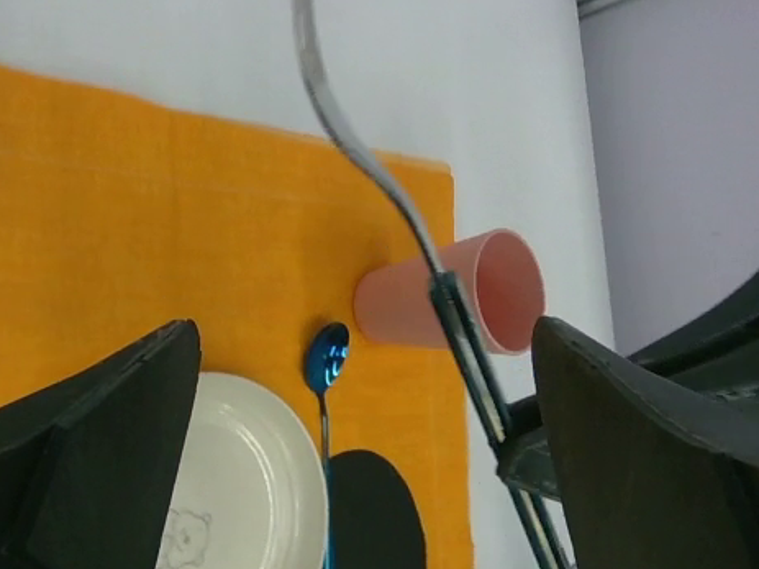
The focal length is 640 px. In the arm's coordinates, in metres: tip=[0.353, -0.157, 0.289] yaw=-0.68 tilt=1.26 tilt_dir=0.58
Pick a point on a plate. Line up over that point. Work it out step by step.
Plate: at (245, 533)
Going straight down, the gripper lands at: (19, 377)
Offset right in the picture ≈ 0.147 m
Offset up in the picture ≈ -0.092 m
Picture right, in the arm's axes = (cos(yaw), sin(yaw)) = (cos(-0.68), sin(-0.68)) = (0.778, -0.629)
Picture up, in the arm's axes = (-sin(yaw), cos(yaw)) = (0.629, 0.778)
Move = offset right · picture right + offset up · picture up = 0.147 · (0.778, -0.629) + (-0.092) · (0.629, 0.778) = (0.056, -0.164) m
Target = tip + move = (0.353, -0.157) + (0.056, -0.164) = (0.409, -0.321) m
Distance to move = √(0.056² + (-0.164)²) = 0.173 m
Lined up before the move (within 0.02 m)? 0.173 ≥ 0.02, so no
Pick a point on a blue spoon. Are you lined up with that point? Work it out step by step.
Blue spoon: at (325, 356)
Going straight down, the gripper lands at: (19, 377)
Offset right in the picture ≈ 0.198 m
Offset up in the picture ≈ 0.024 m
Picture right, in the arm's axes = (cos(yaw), sin(yaw)) = (cos(-0.68), sin(-0.68)) = (0.778, -0.629)
Picture up, in the arm's axes = (-sin(yaw), cos(yaw)) = (0.629, 0.778)
Move = offset right · picture right + offset up · picture up = 0.198 · (0.778, -0.629) + 0.024 · (0.629, 0.778) = (0.169, -0.106) m
Target = tip + move = (0.353, -0.157) + (0.169, -0.106) = (0.522, -0.263) m
Distance to move = √(0.169² + (-0.106)²) = 0.199 m
Lined up (within 0.02 m)? 0.199 ≥ 0.02, so no
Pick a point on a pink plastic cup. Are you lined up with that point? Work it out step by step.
Pink plastic cup: at (497, 266)
Going straight down, the gripper lands at: (19, 377)
Offset right in the picture ≈ 0.291 m
Offset up in the picture ≈ 0.091 m
Picture right, in the arm's axes = (cos(yaw), sin(yaw)) = (cos(-0.68), sin(-0.68)) = (0.778, -0.629)
Picture up, in the arm's axes = (-sin(yaw), cos(yaw)) = (0.629, 0.778)
Move = offset right · picture right + offset up · picture up = 0.291 · (0.778, -0.629) + 0.091 · (0.629, 0.778) = (0.284, -0.112) m
Target = tip + move = (0.353, -0.157) + (0.284, -0.112) = (0.637, -0.269) m
Distance to move = √(0.284² + (-0.112)²) = 0.305 m
Lined up (within 0.02 m)? 0.305 ≥ 0.02, so no
